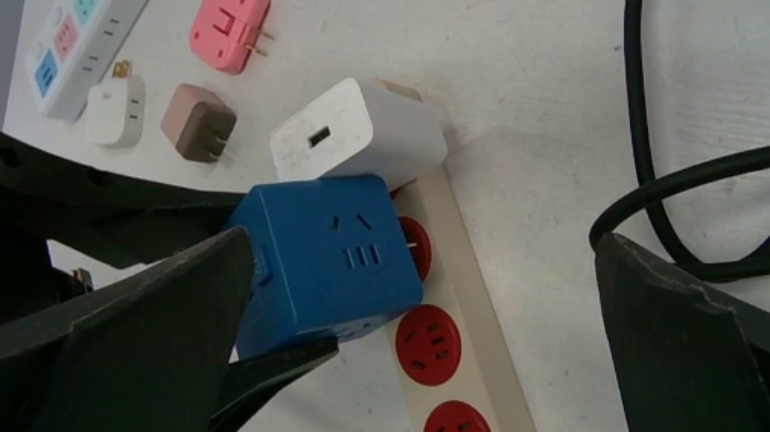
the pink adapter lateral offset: 149 millimetres left
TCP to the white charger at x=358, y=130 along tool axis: 82 millimetres
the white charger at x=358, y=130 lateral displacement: 29 millimetres left
